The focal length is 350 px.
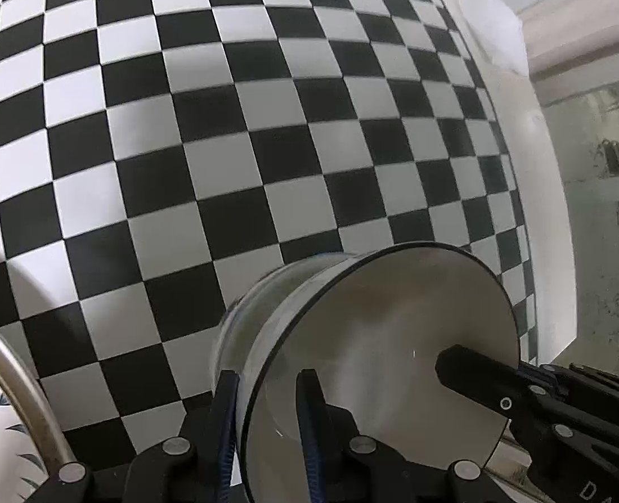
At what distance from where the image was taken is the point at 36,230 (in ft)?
0.520

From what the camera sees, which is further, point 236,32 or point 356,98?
point 356,98

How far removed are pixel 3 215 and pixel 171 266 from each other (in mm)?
118

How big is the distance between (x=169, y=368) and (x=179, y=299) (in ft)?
0.141

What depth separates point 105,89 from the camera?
17.8cm

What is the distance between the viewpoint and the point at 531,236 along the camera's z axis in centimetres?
33.3

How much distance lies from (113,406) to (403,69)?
0.346 metres

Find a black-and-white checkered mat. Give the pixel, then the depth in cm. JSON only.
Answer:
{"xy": [207, 144], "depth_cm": 20.3}

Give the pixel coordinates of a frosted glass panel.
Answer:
[618, 256]

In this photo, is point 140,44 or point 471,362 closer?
point 471,362

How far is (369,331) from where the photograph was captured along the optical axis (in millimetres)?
144

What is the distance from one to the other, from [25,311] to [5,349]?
0.168ft

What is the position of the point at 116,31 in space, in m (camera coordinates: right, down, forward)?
(-0.129, -0.163, 0.181)

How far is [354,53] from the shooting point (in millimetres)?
254

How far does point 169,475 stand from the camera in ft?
0.193

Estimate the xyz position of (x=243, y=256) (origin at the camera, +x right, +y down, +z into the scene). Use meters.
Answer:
(-0.040, 0.003, 0.208)

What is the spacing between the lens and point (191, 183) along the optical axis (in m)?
0.198

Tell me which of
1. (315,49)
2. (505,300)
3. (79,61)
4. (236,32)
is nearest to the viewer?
(505,300)

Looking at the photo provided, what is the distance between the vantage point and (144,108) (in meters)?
0.189
